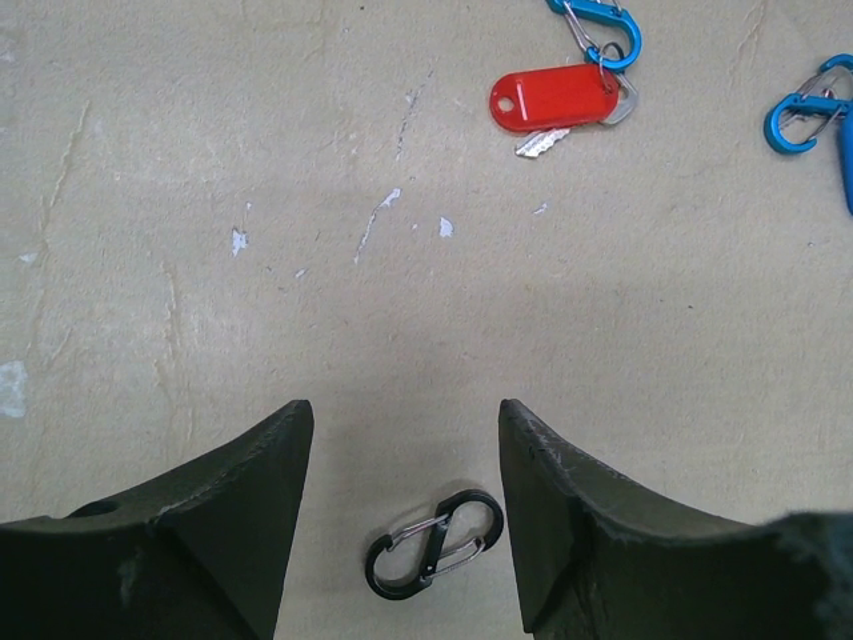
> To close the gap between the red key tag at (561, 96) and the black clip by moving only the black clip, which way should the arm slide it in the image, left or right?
Right.
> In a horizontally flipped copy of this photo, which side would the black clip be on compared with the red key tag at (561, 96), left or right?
Right.
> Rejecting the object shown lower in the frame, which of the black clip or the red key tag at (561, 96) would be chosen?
The red key tag.
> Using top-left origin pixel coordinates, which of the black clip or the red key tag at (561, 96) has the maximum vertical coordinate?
The black clip.
